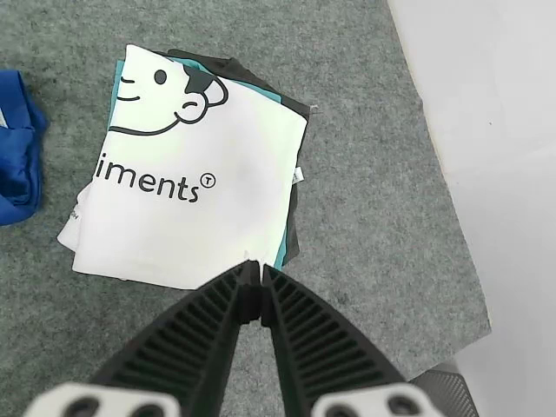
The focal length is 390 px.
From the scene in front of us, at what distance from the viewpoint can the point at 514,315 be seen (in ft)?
1.523

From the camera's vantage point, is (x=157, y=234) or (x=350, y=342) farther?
(x=157, y=234)

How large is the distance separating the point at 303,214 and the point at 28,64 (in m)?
0.261

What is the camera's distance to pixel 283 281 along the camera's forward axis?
0.124m

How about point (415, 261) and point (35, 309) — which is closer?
point (35, 309)

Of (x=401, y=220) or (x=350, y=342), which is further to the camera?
(x=401, y=220)

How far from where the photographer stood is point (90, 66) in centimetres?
32.3

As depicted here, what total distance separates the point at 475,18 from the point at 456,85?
0.070 metres

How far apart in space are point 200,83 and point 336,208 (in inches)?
7.29

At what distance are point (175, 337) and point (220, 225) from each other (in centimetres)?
20.9

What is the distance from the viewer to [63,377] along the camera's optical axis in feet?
0.896

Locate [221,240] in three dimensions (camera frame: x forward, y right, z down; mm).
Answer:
(297, -49, 24)

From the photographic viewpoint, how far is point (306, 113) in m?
0.385

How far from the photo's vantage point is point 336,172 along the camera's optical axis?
416 mm

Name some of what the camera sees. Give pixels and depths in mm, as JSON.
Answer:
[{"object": "whole white shirt", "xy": [201, 201], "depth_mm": 299}]

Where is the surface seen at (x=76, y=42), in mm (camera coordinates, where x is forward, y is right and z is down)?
(322, -173, -137)

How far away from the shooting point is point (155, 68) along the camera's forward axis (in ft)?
0.959

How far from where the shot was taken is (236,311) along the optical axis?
0.382 feet
